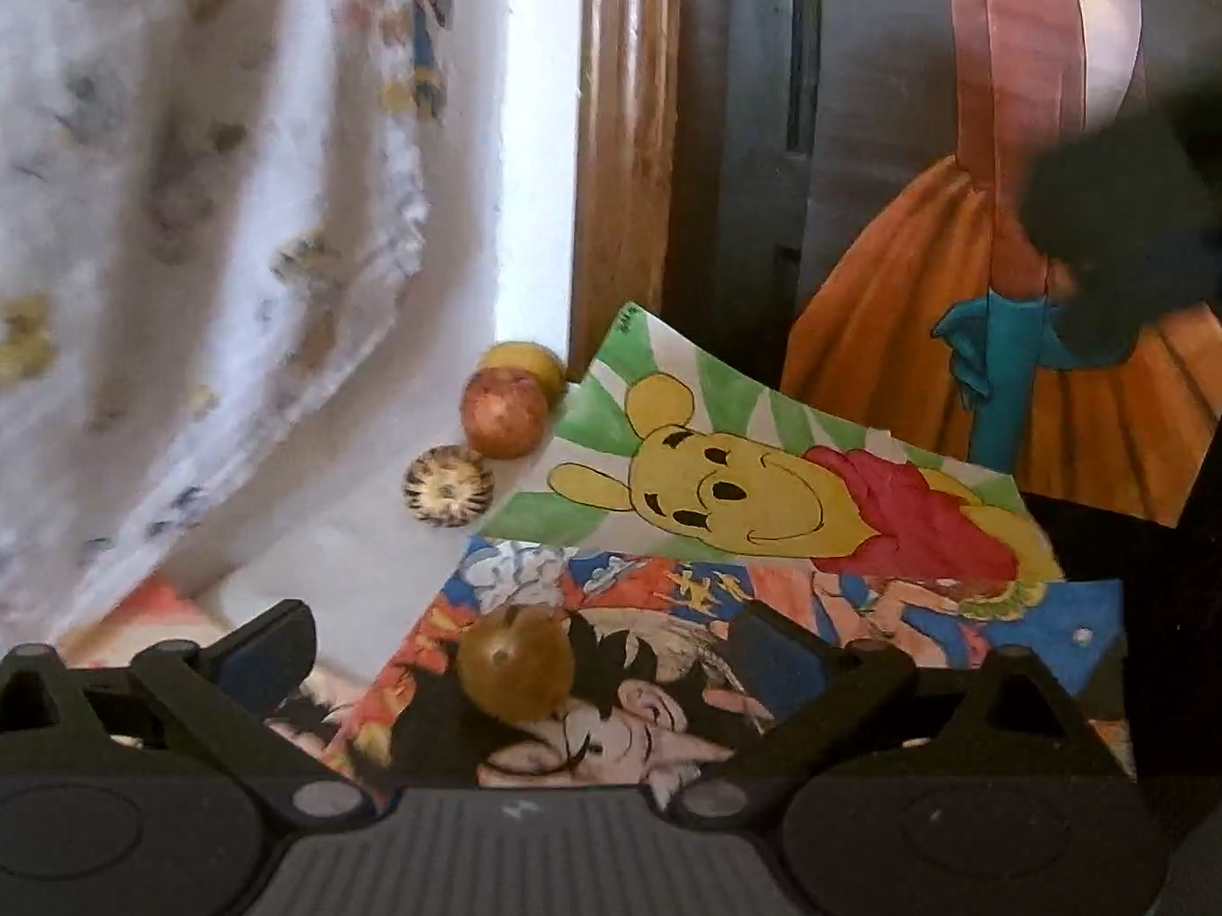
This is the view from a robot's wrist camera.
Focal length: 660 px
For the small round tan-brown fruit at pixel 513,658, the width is five centimetres.
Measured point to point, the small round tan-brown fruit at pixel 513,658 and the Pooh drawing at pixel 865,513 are twenty-nine centimetres apart.
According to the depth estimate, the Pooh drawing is forty-one centimetres from the camera.
